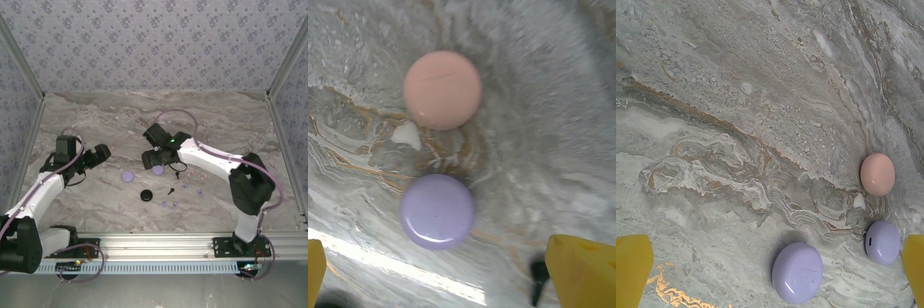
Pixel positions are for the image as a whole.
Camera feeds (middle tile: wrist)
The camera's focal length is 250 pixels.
Q: Give me the in-plane correction for aiming the gripper at the pink case seen at (442, 90).
A) right: 0.4cm, then up: 4.1cm B) right: 0.4cm, then down: 4.1cm
A: A
Q: My fingers vs the lilac case seen at (436, 210): how far apart, left to right? [cm]
A: Right: 0.1cm
Q: what's the forward distance to the pink case seen at (442, 90) from the fingertips along the approach axis
A) 4.1cm B) 0.9cm C) 1.9cm D) 8.6cm
A: D
